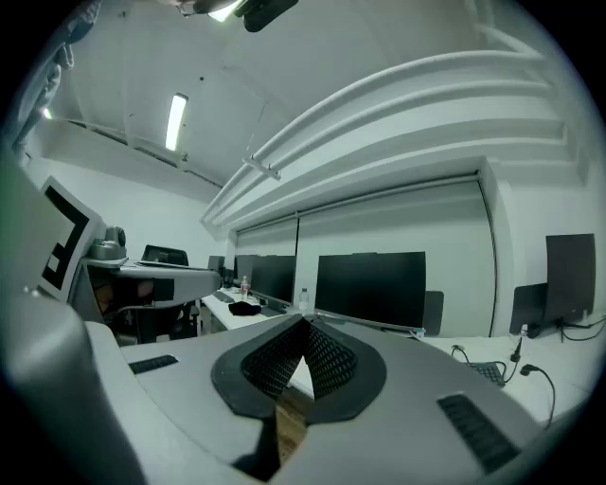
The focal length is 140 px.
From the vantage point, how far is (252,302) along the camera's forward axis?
3.986 ft

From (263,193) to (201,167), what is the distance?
2370 millimetres

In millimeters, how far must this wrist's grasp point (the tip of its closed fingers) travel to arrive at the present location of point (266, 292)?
1020

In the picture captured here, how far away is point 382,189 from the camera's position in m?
1.066

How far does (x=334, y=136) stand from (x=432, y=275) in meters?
1.152

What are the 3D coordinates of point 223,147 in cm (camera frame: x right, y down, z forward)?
(-149.2, -177.3, 215.5)

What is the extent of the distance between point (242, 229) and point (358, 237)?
2218 millimetres

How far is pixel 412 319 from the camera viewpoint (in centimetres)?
44.4

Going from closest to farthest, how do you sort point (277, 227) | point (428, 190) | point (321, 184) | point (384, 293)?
1. point (384, 293)
2. point (428, 190)
3. point (321, 184)
4. point (277, 227)

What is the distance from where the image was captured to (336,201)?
1.348 meters

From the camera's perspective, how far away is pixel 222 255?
267.9 cm

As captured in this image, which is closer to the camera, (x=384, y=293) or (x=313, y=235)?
(x=384, y=293)

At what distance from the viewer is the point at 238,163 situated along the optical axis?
2.597 meters

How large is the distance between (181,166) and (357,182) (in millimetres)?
3930

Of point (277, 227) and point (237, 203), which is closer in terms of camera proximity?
point (277, 227)

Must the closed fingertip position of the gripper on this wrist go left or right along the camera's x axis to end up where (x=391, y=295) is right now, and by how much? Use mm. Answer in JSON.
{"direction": "right", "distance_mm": 370}

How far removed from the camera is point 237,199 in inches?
73.57

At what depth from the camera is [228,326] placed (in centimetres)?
68.0

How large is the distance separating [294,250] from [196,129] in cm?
264.4

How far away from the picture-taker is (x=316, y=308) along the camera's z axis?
0.753m

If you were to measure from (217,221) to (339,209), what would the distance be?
2.799 m

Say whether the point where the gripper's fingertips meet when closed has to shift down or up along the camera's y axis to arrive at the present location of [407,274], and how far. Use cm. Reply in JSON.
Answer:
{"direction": "down", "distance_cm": 7.4}

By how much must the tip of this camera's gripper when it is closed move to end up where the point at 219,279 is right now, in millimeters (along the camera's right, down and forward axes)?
(-91, -11, 40)

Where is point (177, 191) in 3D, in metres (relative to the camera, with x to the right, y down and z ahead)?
(-2.884, -1.164, 2.518)

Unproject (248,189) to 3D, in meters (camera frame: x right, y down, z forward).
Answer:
(-0.682, -0.647, 1.620)

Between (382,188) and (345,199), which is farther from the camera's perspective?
(345,199)

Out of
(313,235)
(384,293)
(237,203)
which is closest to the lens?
(384,293)
